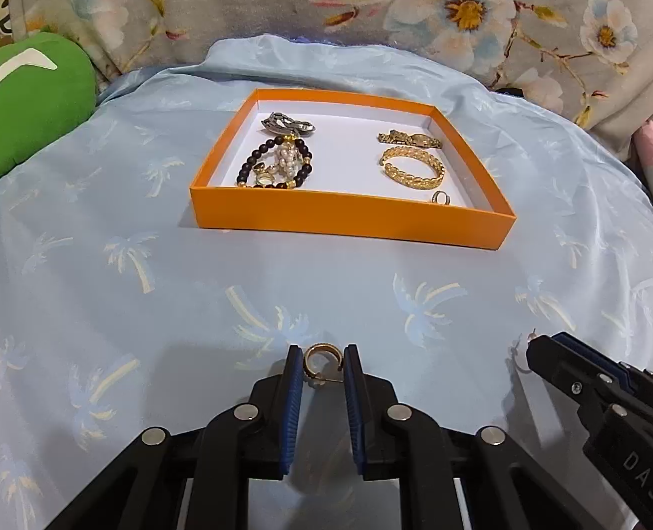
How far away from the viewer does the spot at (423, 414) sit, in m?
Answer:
0.075 m
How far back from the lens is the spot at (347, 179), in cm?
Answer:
23.2 cm
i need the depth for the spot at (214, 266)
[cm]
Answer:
16.1 cm
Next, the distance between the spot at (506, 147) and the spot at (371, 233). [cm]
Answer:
25.2 cm
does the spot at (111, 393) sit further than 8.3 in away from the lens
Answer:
no
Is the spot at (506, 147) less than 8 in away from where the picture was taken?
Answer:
no
